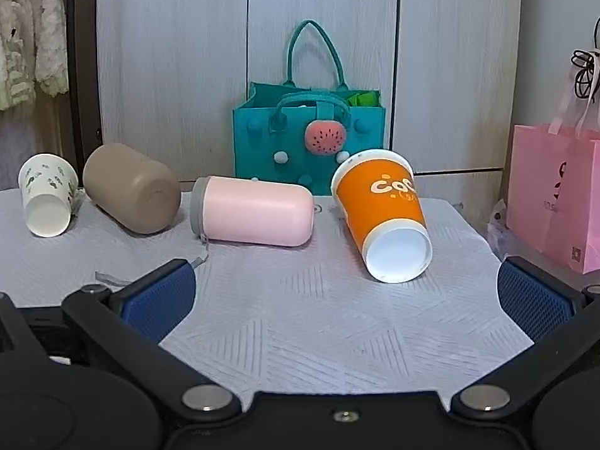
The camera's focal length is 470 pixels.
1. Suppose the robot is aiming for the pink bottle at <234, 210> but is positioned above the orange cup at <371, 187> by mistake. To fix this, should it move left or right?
Left
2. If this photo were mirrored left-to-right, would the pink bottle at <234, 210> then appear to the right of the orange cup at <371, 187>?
Yes
